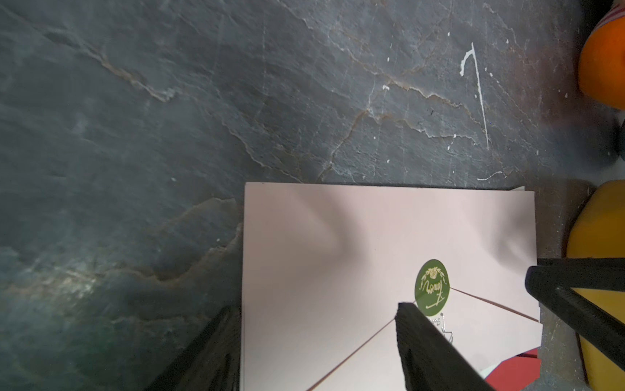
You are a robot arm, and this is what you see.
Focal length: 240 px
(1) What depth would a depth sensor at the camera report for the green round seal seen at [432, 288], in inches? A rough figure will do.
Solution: 6 inches.
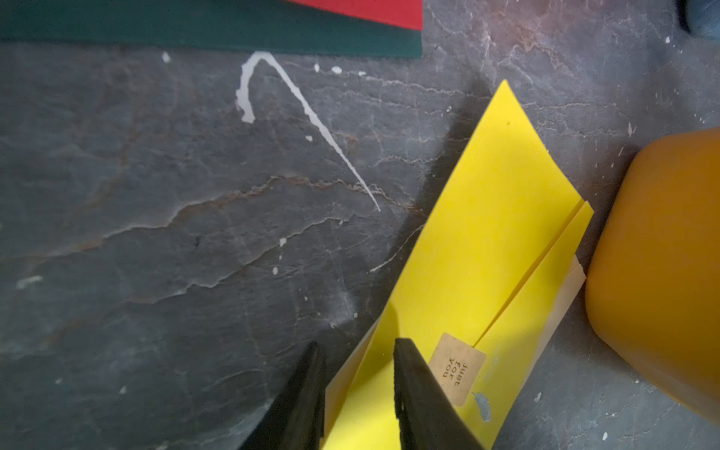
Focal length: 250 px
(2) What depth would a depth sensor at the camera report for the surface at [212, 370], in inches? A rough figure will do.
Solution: 3 inches.
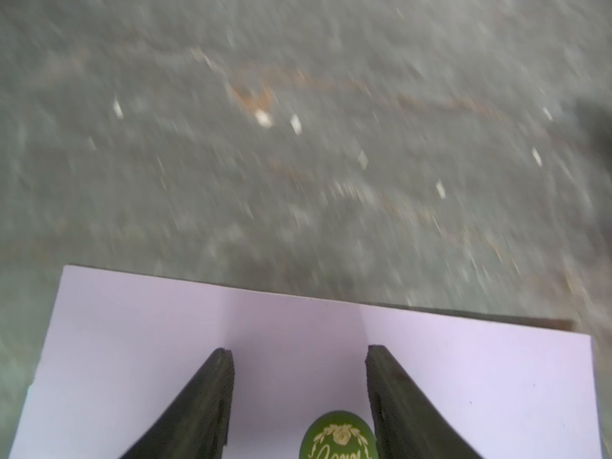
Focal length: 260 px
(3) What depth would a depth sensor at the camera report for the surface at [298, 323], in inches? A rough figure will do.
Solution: 4 inches.
